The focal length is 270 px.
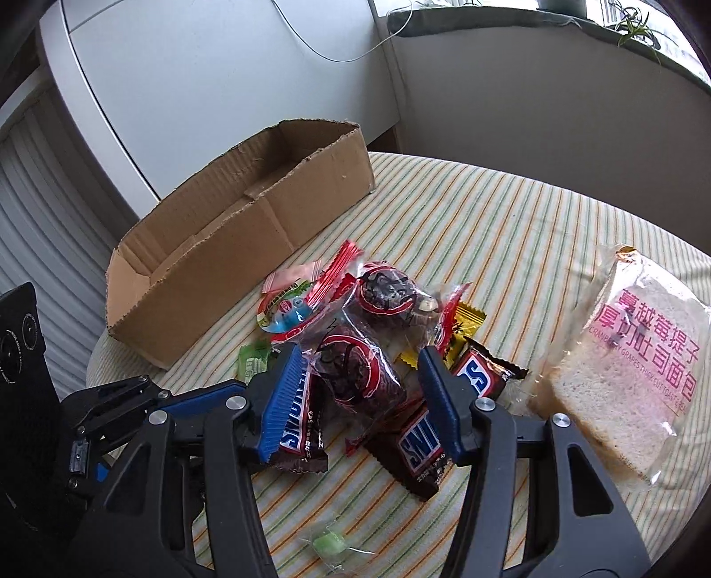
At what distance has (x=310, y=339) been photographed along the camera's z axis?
0.437 ft

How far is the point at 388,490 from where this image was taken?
100 millimetres

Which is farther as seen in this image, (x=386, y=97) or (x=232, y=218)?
(x=386, y=97)

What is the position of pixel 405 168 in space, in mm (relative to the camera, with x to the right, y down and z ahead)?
(48, -112, 250)

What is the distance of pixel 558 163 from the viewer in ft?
1.503

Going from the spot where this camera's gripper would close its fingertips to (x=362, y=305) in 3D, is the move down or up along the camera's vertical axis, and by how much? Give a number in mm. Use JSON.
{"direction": "up", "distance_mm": 25}

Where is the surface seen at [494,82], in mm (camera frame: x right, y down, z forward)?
(302, -437, 425)

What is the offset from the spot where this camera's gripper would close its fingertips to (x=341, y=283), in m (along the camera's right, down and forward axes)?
(-0.010, -0.036, 0.028)

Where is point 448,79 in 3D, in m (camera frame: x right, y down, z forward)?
(0.214, -0.475, 0.487)

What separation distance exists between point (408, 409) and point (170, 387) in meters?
0.178

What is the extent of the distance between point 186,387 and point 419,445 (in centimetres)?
16.3

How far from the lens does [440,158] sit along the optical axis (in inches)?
27.09

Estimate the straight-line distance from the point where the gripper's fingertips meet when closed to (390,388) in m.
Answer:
0.025

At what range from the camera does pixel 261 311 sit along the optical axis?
0.173 m

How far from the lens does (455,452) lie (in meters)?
0.062

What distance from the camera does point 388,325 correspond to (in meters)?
0.133

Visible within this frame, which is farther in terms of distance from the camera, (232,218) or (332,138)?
(332,138)

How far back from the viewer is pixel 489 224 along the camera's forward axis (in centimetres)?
18.2

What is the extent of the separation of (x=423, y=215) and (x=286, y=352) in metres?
0.152

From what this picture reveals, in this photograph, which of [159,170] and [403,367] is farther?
[159,170]

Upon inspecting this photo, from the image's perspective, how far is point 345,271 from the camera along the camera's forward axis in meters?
0.165

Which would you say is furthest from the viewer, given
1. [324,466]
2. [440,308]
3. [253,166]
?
[253,166]

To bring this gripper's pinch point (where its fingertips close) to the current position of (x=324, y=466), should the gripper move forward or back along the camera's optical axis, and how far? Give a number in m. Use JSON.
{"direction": "back", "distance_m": 0.023}

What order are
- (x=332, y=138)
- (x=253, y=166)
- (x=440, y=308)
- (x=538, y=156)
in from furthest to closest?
1. (x=538, y=156)
2. (x=253, y=166)
3. (x=332, y=138)
4. (x=440, y=308)

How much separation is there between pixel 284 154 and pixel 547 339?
0.342 meters

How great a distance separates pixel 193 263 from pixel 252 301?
0.058 m
